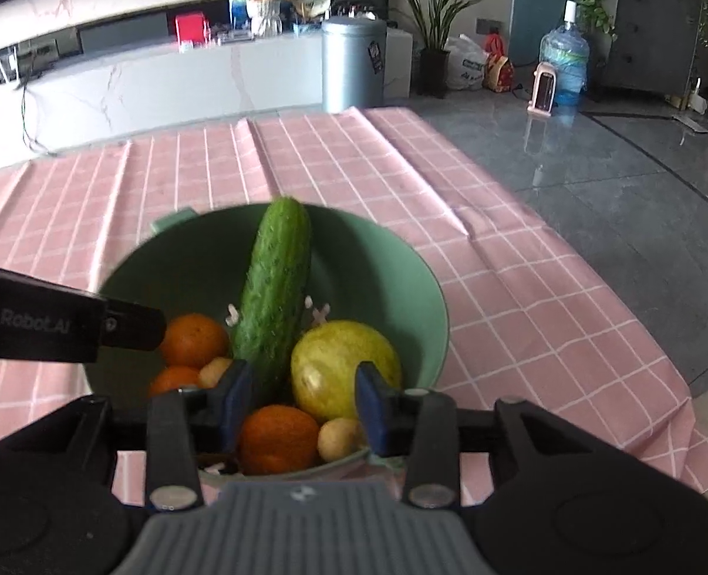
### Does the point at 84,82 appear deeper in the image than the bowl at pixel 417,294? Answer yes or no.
Yes

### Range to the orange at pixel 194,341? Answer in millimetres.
About 256 millimetres

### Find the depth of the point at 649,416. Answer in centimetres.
About 26.4 centimetres

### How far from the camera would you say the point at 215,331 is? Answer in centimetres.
About 26.9 centimetres

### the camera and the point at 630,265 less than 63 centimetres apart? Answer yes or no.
No

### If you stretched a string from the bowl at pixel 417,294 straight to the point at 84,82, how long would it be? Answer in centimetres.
About 171.2 centimetres

